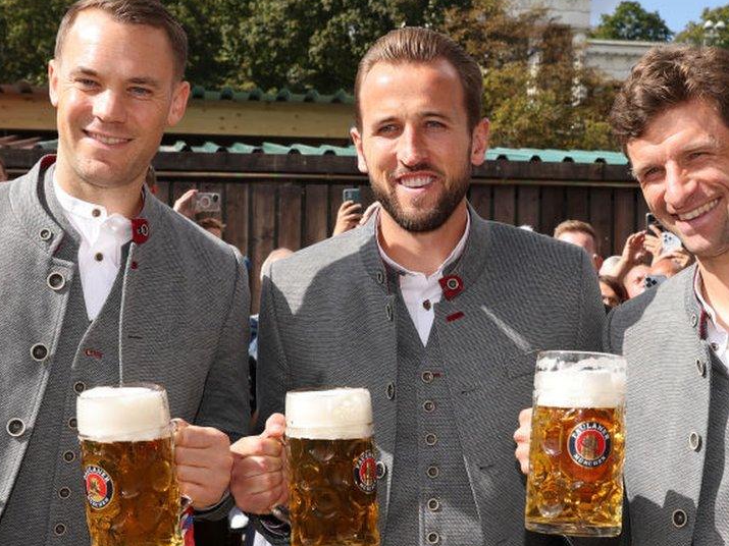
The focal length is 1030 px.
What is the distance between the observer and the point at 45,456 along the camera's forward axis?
6.97ft

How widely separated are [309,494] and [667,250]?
4499 millimetres

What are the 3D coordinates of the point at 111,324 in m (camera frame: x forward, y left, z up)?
(2.19, 0.53, -0.11)

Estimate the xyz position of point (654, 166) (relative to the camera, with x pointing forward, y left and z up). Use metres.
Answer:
(2.21, -0.63, 0.23)

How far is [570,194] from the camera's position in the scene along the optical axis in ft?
33.1

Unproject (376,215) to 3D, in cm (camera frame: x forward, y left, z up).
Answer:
(262, -3, 15)

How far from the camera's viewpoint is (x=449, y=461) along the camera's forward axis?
90.1 inches

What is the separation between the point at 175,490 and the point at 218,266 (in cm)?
70

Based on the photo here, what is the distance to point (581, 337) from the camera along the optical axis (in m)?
2.43

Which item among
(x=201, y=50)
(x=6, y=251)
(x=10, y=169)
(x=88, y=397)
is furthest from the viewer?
(x=201, y=50)

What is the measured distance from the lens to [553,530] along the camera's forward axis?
1.86 metres

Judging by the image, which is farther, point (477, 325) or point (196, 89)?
point (196, 89)

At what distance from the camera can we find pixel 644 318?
2.29 m

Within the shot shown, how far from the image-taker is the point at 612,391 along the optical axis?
1.88 metres

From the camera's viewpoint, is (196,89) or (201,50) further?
(201,50)

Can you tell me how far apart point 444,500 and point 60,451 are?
823mm

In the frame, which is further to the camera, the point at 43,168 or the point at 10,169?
the point at 10,169

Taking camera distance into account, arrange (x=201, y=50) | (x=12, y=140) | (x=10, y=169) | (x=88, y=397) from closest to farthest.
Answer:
(x=88, y=397), (x=10, y=169), (x=12, y=140), (x=201, y=50)

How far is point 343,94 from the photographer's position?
13.9m

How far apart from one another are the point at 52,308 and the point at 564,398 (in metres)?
1.06

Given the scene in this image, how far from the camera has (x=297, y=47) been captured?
23.6 meters

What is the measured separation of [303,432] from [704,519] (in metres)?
0.84

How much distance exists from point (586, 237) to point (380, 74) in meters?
4.77
